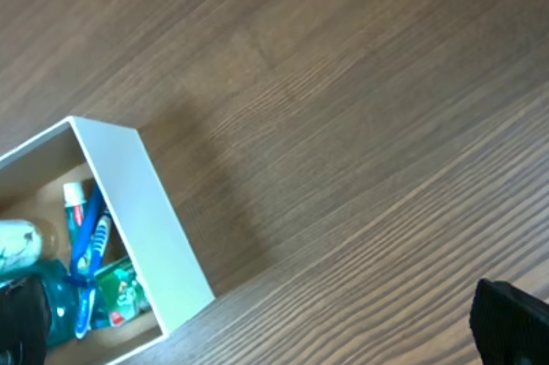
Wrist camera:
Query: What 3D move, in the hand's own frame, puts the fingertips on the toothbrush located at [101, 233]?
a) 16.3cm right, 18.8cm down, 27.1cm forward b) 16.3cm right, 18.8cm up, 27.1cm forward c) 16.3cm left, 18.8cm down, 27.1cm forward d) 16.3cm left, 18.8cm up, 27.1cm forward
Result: c)
